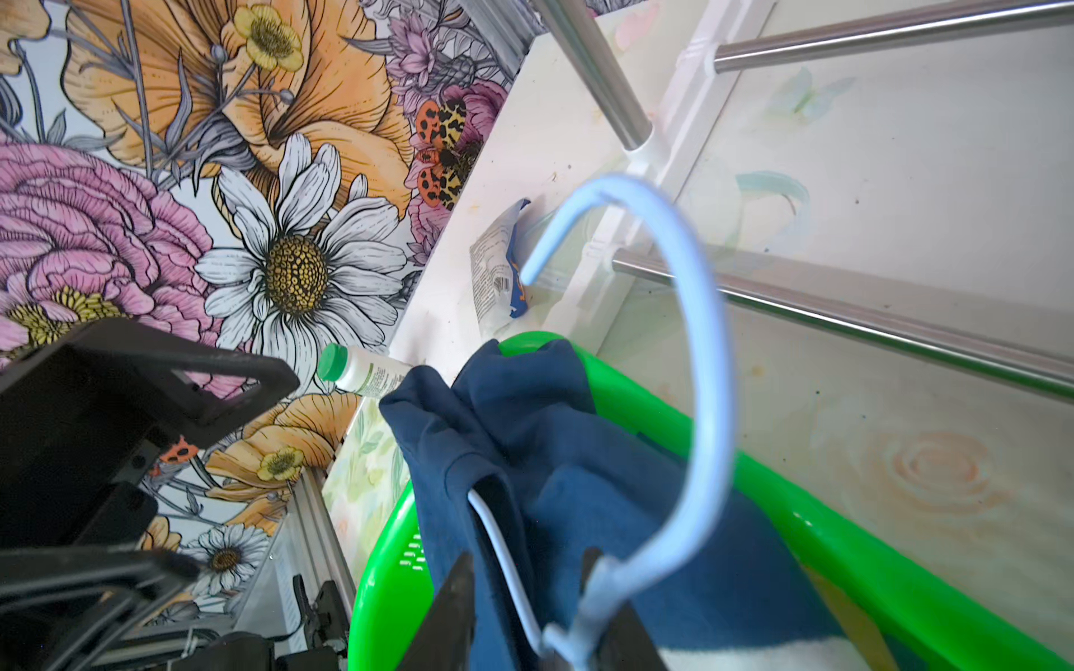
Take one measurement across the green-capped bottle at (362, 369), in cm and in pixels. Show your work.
Physical size ≈ 4.8 cm
Opposite edges: (355, 393), (369, 351)
Apparent size = √((369 - 355)² + (393 - 351)²) = 44 px
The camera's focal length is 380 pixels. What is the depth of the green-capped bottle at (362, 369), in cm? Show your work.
Distance = focal length · physical size / apparent size = 380 · 4.8 / 44 = 41.5 cm
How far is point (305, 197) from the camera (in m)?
0.492
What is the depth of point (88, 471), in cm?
15.1
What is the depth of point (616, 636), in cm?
6.6
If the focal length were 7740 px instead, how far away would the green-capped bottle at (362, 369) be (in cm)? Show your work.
Distance = focal length · physical size / apparent size = 7740 · 4.8 / 44 = 844.4 cm
